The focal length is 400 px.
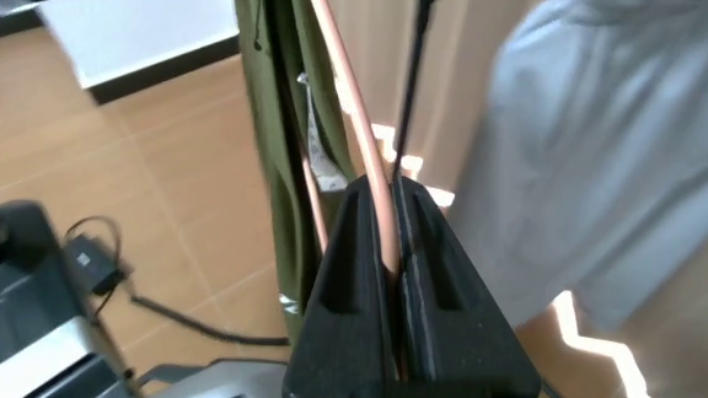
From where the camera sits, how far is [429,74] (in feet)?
2.99

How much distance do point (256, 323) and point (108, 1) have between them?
4.294 ft

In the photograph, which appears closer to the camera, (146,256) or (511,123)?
(511,123)

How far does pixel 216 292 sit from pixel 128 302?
0.25 metres

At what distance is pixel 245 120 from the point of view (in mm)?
1488

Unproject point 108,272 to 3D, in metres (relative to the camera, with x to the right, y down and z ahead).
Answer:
(-0.694, 0.207, 1.114)

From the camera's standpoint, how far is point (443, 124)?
0.97m

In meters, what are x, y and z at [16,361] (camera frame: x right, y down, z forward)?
(-0.332, 0.160, 0.384)

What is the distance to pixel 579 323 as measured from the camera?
98.4 centimetres

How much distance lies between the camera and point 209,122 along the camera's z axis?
1.49 m

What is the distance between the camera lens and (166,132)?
1.48m

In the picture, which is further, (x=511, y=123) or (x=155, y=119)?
(x=155, y=119)

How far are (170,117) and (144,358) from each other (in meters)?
0.90

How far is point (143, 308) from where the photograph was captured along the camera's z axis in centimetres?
110.3

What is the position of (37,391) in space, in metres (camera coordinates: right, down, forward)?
(-0.302, 0.183, 0.372)

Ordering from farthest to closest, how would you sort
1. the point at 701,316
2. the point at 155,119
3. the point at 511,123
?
the point at 155,119
the point at 701,316
the point at 511,123

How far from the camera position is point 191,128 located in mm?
1485

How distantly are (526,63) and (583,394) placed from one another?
865 millimetres

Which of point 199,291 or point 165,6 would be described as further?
point 165,6

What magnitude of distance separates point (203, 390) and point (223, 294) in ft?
1.34

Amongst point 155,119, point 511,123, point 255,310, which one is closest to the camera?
point 511,123

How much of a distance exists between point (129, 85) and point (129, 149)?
0.36 metres

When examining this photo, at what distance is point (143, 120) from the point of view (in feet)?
4.99
